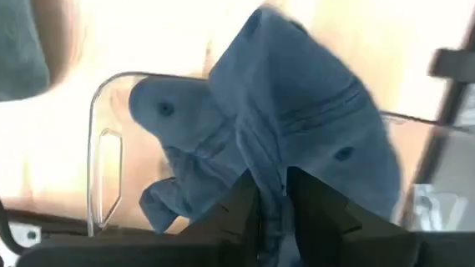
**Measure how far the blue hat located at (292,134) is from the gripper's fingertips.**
The gap is 0.024 m.

